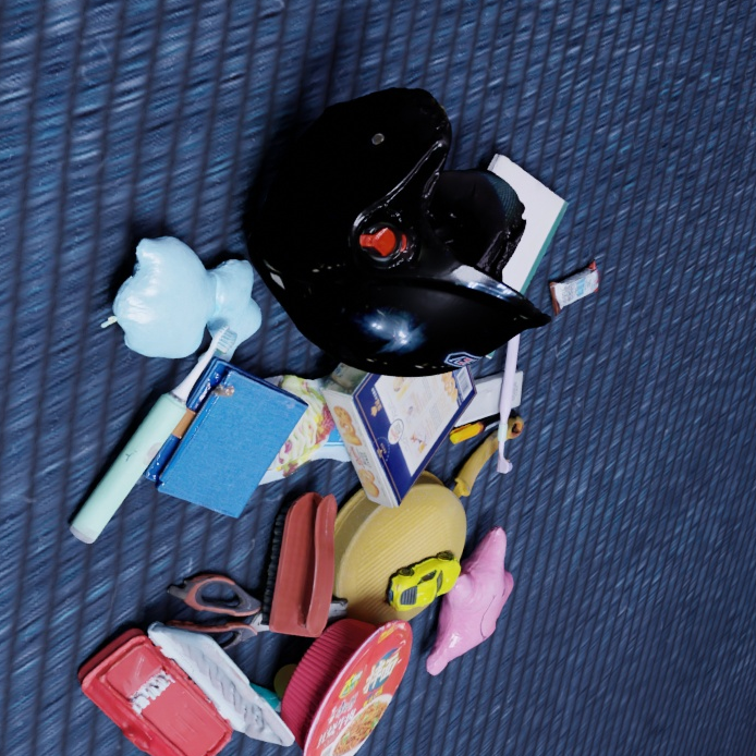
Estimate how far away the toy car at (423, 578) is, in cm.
115.7
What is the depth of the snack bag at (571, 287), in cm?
129.1
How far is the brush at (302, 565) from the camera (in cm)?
102.0
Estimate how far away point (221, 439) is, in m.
0.900
